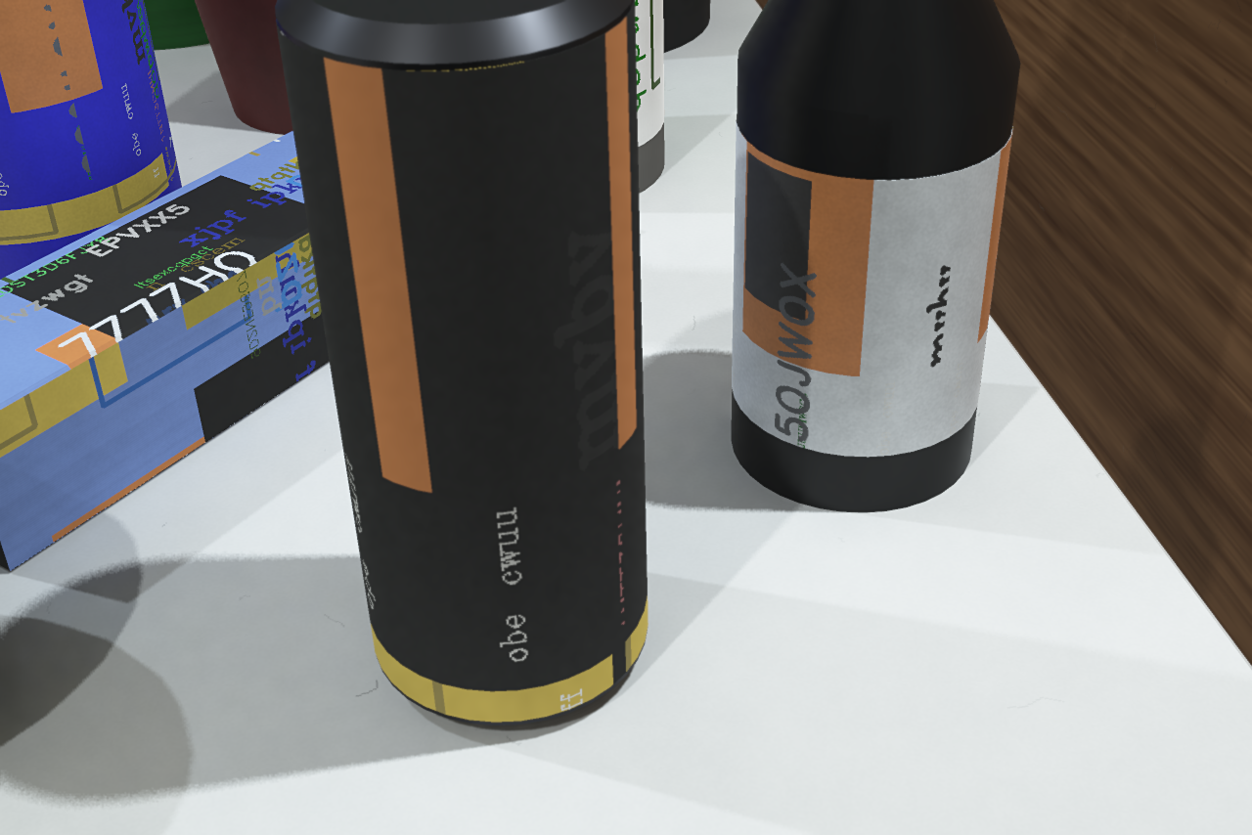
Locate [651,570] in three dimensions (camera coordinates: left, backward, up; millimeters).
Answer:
(-5, -325, -32)

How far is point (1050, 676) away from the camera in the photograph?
0.974 feet

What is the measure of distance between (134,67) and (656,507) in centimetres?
17.2

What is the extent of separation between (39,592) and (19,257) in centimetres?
10.3

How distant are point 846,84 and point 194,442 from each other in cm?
17.1

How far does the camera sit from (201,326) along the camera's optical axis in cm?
35.2

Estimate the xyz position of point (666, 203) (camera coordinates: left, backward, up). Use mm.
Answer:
(-12, -458, 62)

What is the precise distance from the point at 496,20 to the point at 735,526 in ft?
0.49

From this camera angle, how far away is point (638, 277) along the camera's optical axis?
25.6cm

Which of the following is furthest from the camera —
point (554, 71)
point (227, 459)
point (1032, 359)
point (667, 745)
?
point (1032, 359)

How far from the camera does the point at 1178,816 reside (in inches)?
10.57

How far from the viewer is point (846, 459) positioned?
0.33m

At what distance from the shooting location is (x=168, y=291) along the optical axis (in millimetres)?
348

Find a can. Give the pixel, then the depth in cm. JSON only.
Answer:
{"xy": [482, 334], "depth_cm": 23.7}

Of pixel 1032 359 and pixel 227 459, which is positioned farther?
pixel 1032 359

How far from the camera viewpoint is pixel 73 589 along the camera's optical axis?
32.4 cm

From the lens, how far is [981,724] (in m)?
0.29

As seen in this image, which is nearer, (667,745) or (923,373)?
(667,745)
